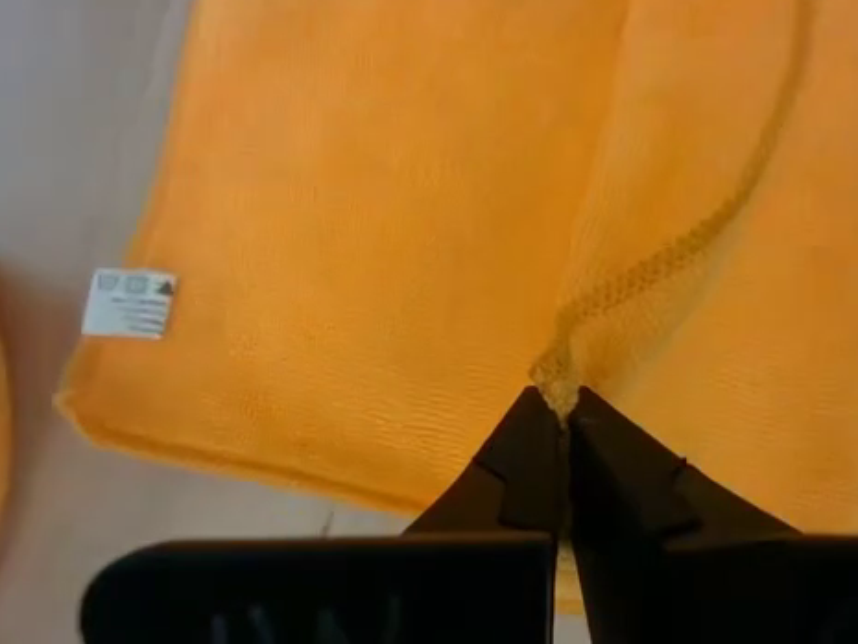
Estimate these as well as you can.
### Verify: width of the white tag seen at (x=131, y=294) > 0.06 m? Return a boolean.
false

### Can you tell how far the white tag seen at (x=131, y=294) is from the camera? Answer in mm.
Close to 181 mm.

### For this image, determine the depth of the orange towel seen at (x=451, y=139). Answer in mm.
Depth: 175 mm.

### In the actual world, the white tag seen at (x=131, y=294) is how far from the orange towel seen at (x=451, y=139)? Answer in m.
approx 0.108 m

